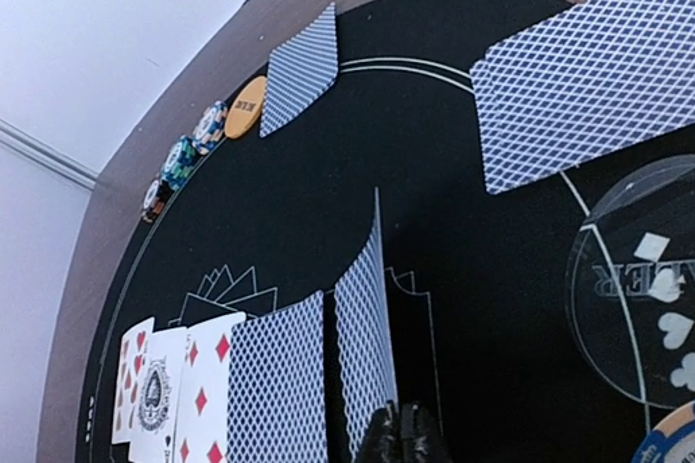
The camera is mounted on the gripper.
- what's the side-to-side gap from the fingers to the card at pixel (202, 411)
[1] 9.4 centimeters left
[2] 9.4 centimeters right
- 1
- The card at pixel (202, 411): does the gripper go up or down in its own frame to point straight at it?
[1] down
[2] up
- 1
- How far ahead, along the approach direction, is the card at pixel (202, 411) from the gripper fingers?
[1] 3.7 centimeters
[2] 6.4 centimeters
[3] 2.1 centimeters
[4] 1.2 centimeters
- 2
